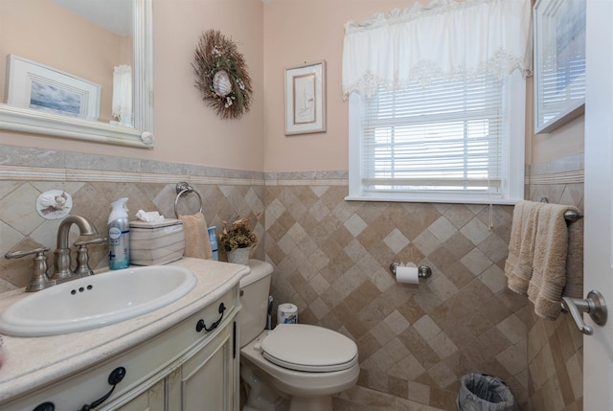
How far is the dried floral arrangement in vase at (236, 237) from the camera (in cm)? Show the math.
Edge pixels: (238, 216), (238, 264)
Physical size ≈ 27.2 cm
Size in the image = 264 - 216 = 48 px
Focal length ≈ 280 px
Distance from the camera = focal length · physical size / size in the image = 280 · 27.2 / 48 = 158.7 cm
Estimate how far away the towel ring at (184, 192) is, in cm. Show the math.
Edge pixels: (178, 182), (178, 218)
Physical size ≈ 18.2 cm
Size in the image = 218 - 182 = 36 px
Distance from the camera = focal length · physical size / size in the image = 280 · 18.2 / 36 = 141.6 cm
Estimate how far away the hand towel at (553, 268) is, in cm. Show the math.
Edge pixels: (558, 204), (545, 318)
Physical size ≈ 33.8 cm
Size in the image = √((558 - 545)² + (318 - 204)²) = 115 px
Distance from the camera = focal length · physical size / size in the image = 280 · 33.8 / 115 = 82.3 cm
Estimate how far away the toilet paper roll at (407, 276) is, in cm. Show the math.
Edge pixels: (395, 275), (418, 275)
Physical size ≈ 13.3 cm
Size in the image = 418 - 395 = 23 px
Distance from the camera = focal length · physical size / size in the image = 280 · 13.3 / 23 = 161.9 cm
